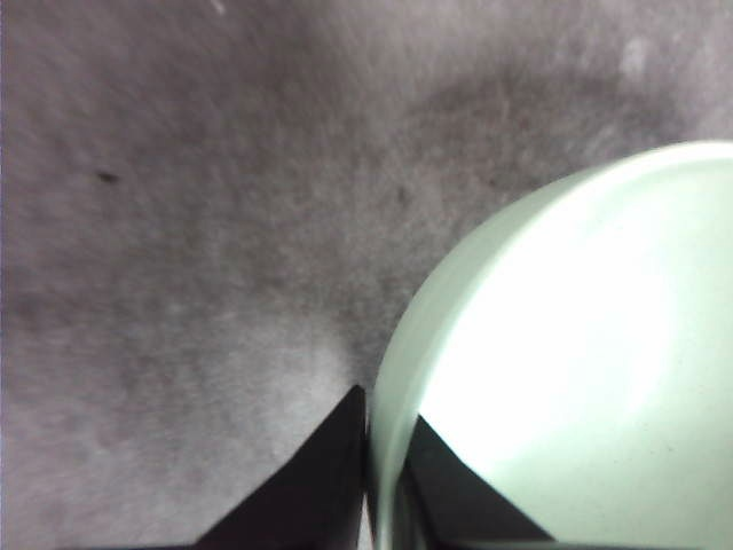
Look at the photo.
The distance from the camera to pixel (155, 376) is 13.5 cm.
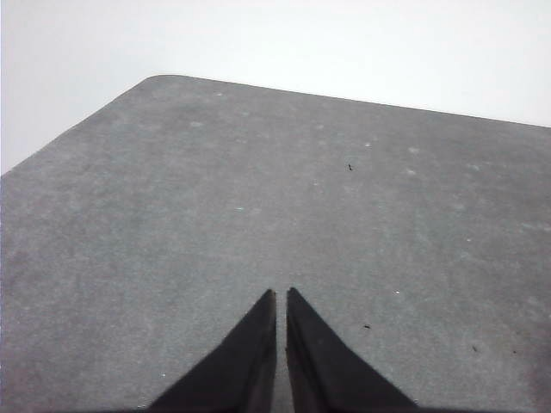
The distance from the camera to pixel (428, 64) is 66.4 cm.
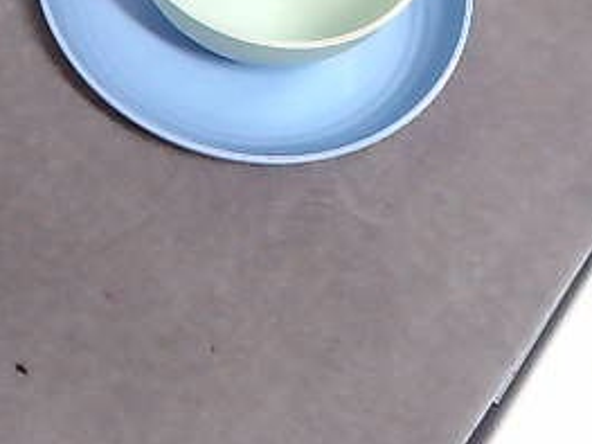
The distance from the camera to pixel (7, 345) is 39.7 cm.
